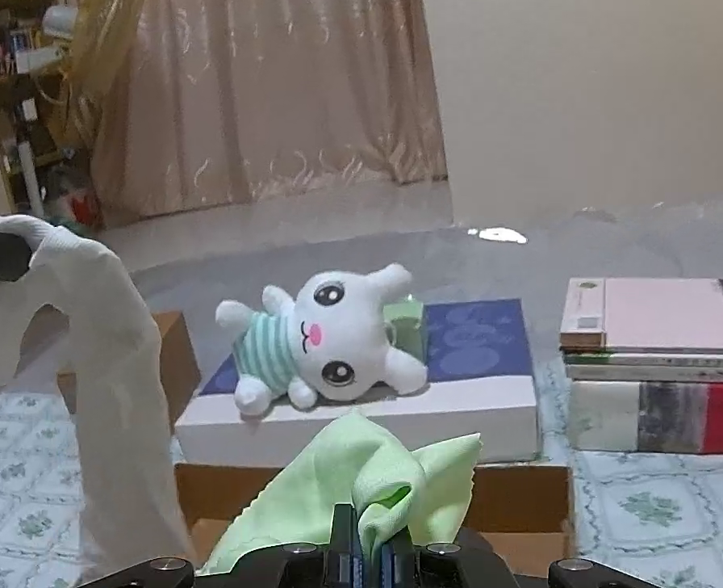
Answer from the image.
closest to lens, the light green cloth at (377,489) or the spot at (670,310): the light green cloth at (377,489)
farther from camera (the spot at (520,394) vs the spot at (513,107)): the spot at (513,107)
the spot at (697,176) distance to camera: 124 cm
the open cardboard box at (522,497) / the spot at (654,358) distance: 18 cm
